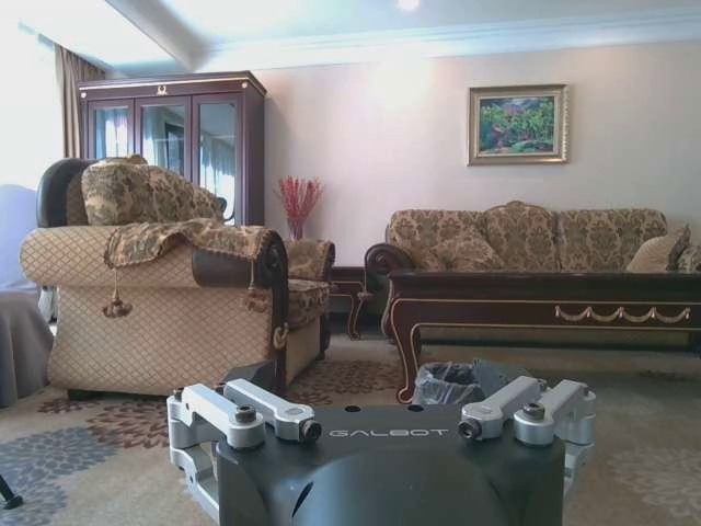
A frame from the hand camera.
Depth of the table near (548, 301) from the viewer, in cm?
I'd estimate 157.8 centimetres.
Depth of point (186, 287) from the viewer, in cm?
I'd estimate 148.2 centimetres.
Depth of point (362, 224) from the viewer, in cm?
I'd estimate 375.7 centimetres.
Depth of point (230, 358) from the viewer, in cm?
I'd estimate 153.0 centimetres.
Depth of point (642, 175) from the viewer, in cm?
I'd estimate 340.8 centimetres.
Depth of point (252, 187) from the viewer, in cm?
I'd estimate 361.8 centimetres.
